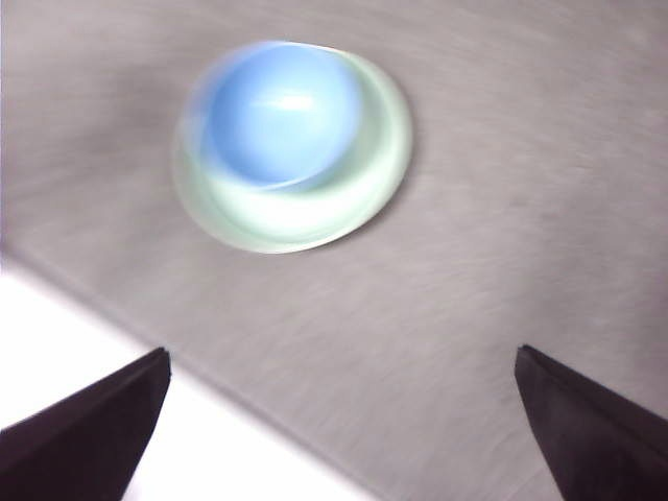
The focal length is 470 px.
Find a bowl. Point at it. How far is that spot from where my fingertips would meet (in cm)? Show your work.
Where the fingertips would meet: at (346, 362), depth ~ 12.3 cm
Bowl: at (280, 110), depth ~ 42.8 cm
Ahead = object depth - fingertip depth = 42.8 - 12.3 = 30.5 cm
Right of the fingertips ~ -5.7 cm
Down from the fingertips ~ -15.6 cm
Total distance = sqrt(ahead**2 + right**2 + down**2) = sqrt(30.5**2 + (-5.7)**2 + (-15.6)**2) = 34.7 cm
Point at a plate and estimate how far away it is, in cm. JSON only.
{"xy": [314, 209], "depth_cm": 40.8}
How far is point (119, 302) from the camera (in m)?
0.431
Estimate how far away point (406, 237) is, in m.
0.394
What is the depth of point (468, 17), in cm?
44.7
